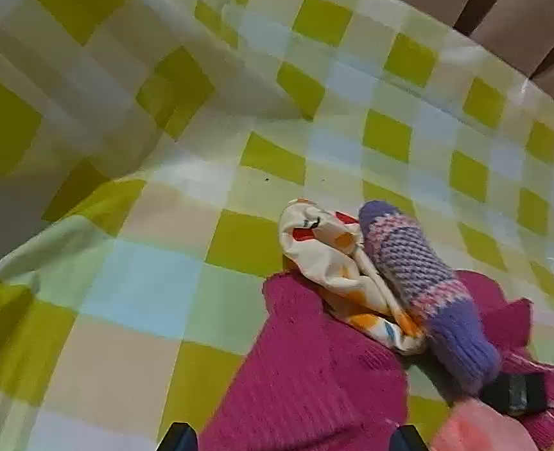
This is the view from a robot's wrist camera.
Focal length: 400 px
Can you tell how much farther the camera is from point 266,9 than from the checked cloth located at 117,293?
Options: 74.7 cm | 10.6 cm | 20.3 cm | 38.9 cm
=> 20.3 cm
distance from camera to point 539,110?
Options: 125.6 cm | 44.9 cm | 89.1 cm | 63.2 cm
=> 44.9 cm
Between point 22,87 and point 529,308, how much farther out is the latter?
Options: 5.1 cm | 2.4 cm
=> 5.1 cm
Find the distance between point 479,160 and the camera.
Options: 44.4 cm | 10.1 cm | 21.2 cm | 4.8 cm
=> 44.4 cm
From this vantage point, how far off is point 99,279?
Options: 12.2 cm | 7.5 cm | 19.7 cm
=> 19.7 cm
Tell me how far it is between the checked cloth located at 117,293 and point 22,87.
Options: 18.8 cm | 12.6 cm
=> 12.6 cm
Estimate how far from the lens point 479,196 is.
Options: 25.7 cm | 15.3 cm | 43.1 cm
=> 43.1 cm
